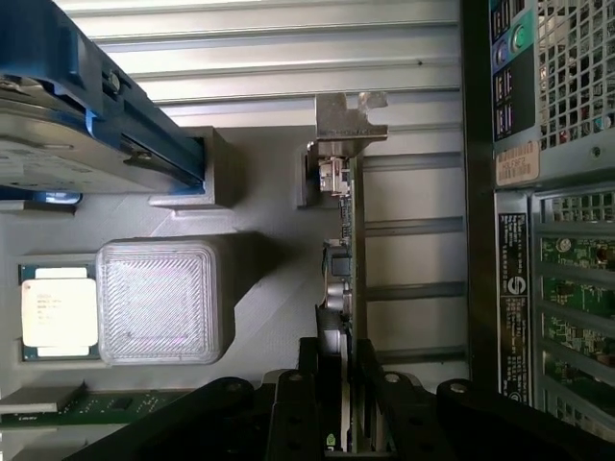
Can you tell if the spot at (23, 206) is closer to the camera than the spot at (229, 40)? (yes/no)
Yes.

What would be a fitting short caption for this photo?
Gripper holding a circuit board

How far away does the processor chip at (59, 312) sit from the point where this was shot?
About 207 millimetres.

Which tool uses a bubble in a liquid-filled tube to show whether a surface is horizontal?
A spirit level

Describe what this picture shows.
Seen from above, a black gripper holds a circuit board with a metal bracket on edge, among other computer parts, a clear plastic box and a metal computer case on the right.

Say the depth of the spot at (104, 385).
About 223 millimetres.

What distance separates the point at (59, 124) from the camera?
About 92 millimetres.

